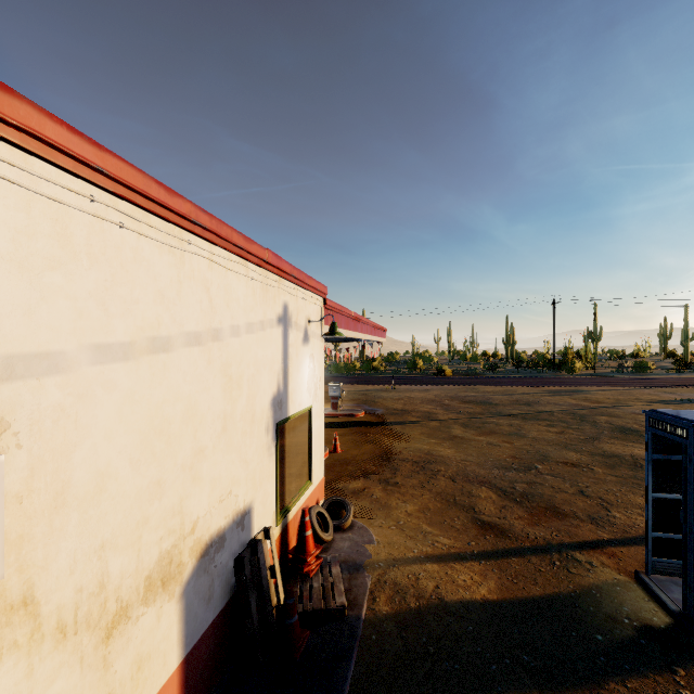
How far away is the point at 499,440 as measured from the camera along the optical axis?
44.3 feet

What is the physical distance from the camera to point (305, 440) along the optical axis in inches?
267

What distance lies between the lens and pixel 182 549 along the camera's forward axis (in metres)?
3.24

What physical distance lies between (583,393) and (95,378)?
91.2ft

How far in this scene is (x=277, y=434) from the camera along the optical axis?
5.28 m

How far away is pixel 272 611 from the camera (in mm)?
4469

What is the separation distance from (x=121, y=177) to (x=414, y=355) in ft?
219

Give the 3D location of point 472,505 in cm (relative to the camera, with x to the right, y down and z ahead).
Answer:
(290, 368, 805)

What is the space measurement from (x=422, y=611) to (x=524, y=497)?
4940 millimetres

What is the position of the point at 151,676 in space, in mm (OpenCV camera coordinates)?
(-1616, 2717, 2865)

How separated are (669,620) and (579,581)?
41.7 inches

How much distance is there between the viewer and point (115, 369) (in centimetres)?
253

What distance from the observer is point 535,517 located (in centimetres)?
752

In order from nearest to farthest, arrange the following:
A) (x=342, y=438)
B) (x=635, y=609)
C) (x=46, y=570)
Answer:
(x=46, y=570)
(x=635, y=609)
(x=342, y=438)

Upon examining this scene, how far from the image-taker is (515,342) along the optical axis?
54531mm

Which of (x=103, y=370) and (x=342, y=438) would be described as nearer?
(x=103, y=370)

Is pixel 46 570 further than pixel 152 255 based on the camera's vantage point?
No

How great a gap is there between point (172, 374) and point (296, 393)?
3.17 meters

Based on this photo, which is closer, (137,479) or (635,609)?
(137,479)

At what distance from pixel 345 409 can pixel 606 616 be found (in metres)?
15.2

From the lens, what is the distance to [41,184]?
2.04 meters

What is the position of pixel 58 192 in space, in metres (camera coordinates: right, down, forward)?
(-1.78, -0.95, 2.13)

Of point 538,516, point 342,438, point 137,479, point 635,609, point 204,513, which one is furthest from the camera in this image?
point 342,438
